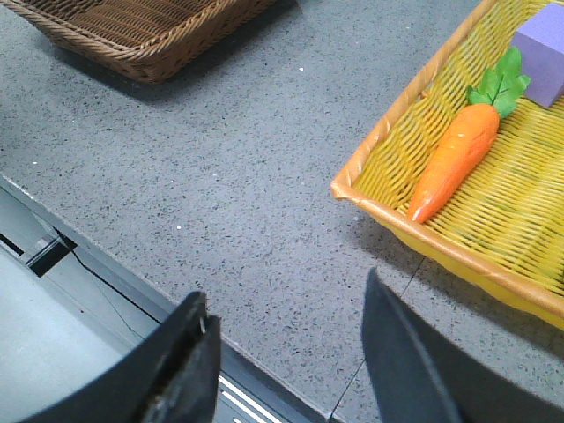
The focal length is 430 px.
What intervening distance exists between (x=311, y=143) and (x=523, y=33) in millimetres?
212

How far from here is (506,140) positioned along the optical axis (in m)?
0.404

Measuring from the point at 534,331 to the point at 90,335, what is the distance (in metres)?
1.185

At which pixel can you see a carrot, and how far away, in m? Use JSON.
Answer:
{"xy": [455, 153], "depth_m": 0.352}

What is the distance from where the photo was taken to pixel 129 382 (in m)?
0.073

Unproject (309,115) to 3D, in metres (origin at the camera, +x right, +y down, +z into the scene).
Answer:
(0.031, -0.088, 0.444)

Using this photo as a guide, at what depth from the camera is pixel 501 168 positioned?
0.383 m

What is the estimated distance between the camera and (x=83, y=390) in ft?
0.233

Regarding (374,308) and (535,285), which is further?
(535,285)

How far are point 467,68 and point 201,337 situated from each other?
41.2cm

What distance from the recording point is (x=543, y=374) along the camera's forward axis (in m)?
0.282

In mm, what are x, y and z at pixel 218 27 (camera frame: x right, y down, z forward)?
(-66, -191, 482)

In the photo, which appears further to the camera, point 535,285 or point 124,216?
point 124,216

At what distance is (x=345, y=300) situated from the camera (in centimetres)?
31.6

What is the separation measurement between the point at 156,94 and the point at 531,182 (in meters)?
0.373

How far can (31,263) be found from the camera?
61.4cm

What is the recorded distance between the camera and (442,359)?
0.076 m

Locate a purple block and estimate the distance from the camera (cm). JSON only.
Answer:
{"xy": [543, 49], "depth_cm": 38.7}

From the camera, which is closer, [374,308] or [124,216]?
[374,308]

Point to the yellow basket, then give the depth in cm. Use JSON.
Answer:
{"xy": [388, 159], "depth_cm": 33.8}
